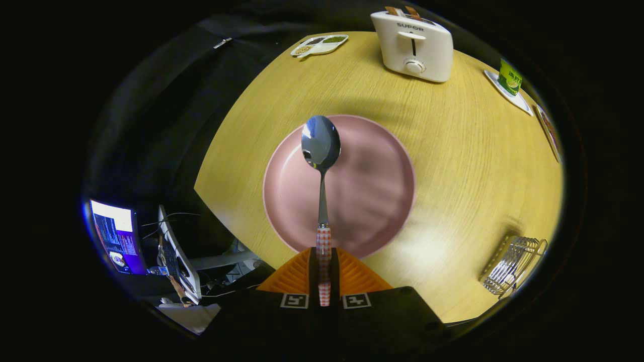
Distance from the round pink plate seen at (x=373, y=201) to the surface at (x=368, y=124)? about 11.4cm
Please tell me the depth of the round pink plate seen at (x=373, y=201) as seen from the camera. about 19.6cm
what is distance of the surface at (x=450, y=219) to the camera about 16.1cm
From where this photo was taken, how far away is the surface at (x=285, y=296)? about 6.2cm
What depth would a depth sensor at the camera report for the surface at (x=317, y=78)? about 27.3cm
Determine whether the surface at (x=390, y=244) is located at a distance greater than 7cm from the camera. yes
The surface at (x=442, y=237) is less than 40cm from camera, true? yes
Where along the depth axis is the surface at (x=368, y=124), counting from the camera? about 19.5cm
